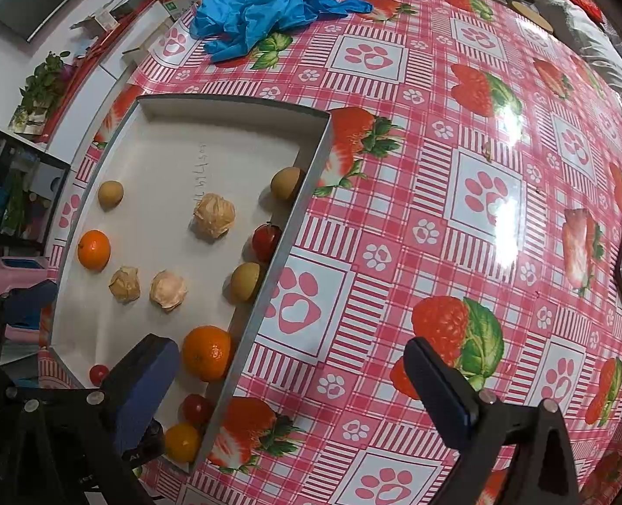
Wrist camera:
<question>What's the range from the camera to the surface at (481, 282)? In inches, please.</question>
<answer>6.7 inches</answer>
<question>Is it the surface at (143, 148) or the surface at (197, 438) that's closer to the camera?</question>
<answer>The surface at (197, 438)</answer>
<question>Quick one: the surface at (484, 131) or the surface at (293, 40), which is farther out from the camera?</question>
<answer>The surface at (293, 40)</answer>
<question>Along the viewing direction, how far away is the pink strawberry tablecloth @ (449, 210)? In inches, please.</question>
<answer>7.2 inches</answer>
<question>From this vantage point, how far off is the surface at (408, 144)? In inches, please.</question>
<answer>7.7 inches</answer>
<question>Can you estimate how far the pink strawberry tablecloth @ (449, 210) is from the surface at (143, 148)? In inches, please.</question>
<answer>11.5 inches</answer>
